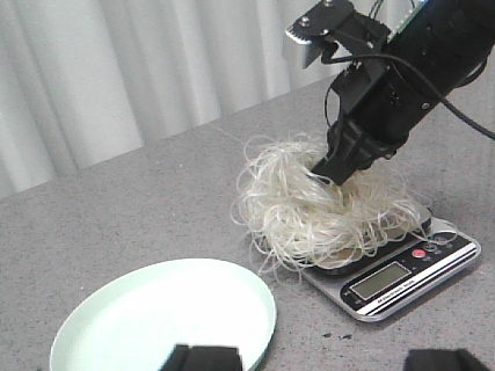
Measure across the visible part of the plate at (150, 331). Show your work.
Real size ≈ 18.3 cm
Opposite edges: (49, 369), (274, 297)
Size in the image = √((274 - 49)² + (369 - 297)²) = 236 px
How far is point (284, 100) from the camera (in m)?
0.91
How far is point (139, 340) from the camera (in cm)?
48.5
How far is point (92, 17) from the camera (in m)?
0.70
